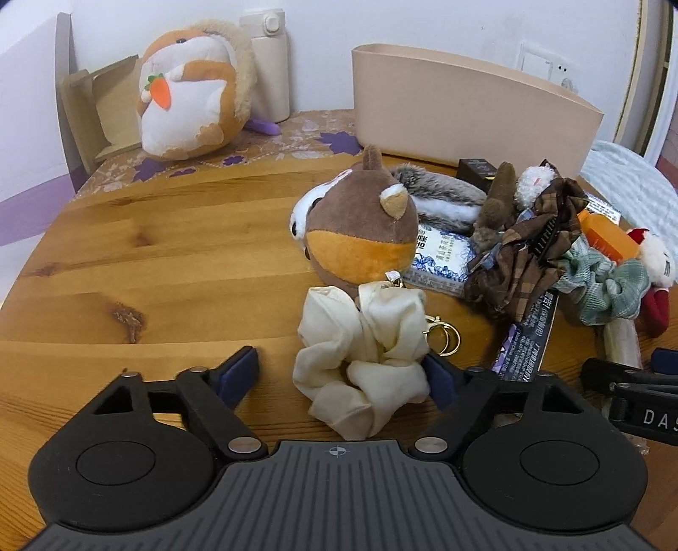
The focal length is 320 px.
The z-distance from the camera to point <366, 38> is 39 cm.
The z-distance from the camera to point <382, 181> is 15 cm.
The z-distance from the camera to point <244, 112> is 30 cm.
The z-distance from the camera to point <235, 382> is 12 cm.
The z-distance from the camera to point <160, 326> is 17 cm.
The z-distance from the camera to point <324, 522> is 4 cm.
